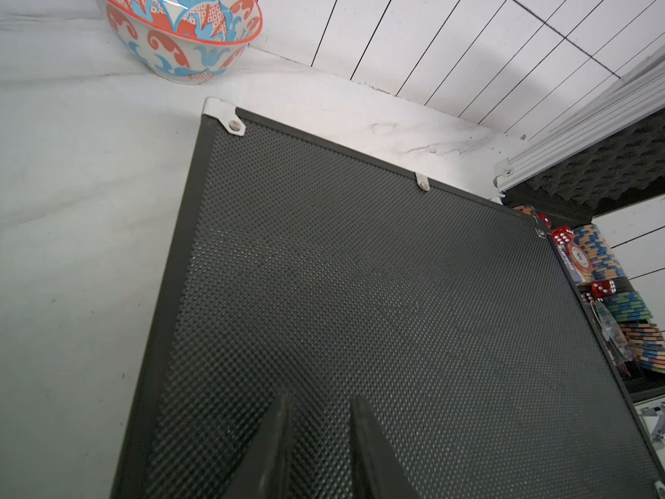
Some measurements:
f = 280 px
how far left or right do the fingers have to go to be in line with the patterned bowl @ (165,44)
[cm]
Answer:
left: 9.6cm
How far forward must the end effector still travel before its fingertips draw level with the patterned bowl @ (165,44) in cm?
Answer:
approximately 17.1cm
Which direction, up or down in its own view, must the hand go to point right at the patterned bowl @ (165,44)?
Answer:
up
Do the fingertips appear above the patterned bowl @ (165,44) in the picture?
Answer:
no
